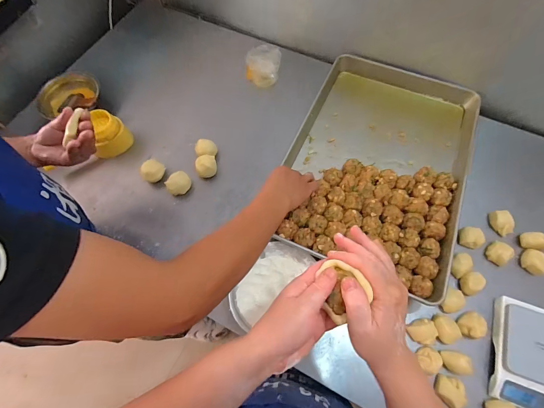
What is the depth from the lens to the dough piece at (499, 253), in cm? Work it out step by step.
Edges: (484, 253), (514, 253)
Real size across the view ~ 6.5 cm
Size in the image = 514 - 484 = 30 px
Focal length ~ 280 px
Depth = focal length * real size / size in the image = 280 * 6.5 / 30 = 60.7 cm
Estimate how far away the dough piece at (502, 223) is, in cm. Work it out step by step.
Edges: (488, 222), (515, 223)
Real size across the view ~ 6.0 cm
Size in the image = sqrt((515 - 488)**2 + (223 - 222)**2) = 27 px
Depth = focal length * real size / size in the image = 280 * 6.0 / 27 = 62.2 cm
